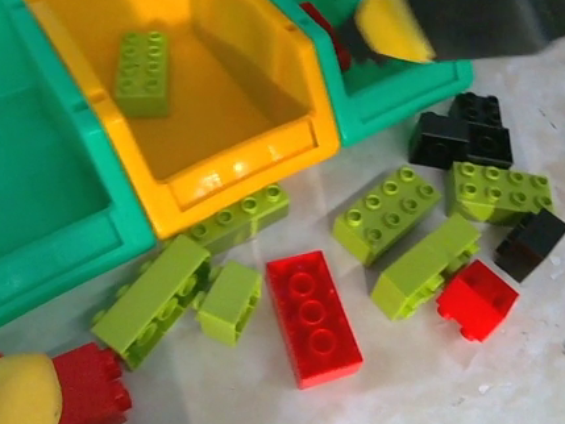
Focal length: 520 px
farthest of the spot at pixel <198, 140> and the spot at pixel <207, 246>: The spot at pixel <198, 140>.
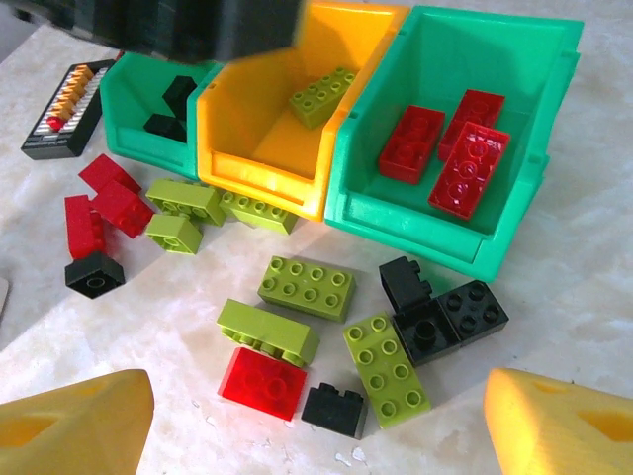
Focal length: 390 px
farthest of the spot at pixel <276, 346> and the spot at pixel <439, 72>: The spot at pixel <439, 72>.
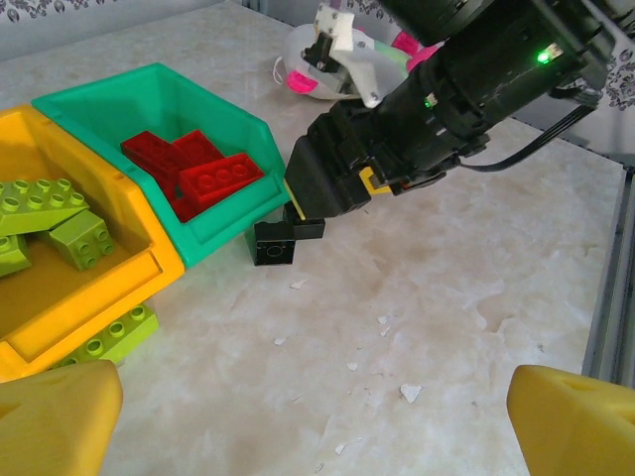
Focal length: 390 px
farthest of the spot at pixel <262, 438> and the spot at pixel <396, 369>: The spot at pixel <396, 369>.
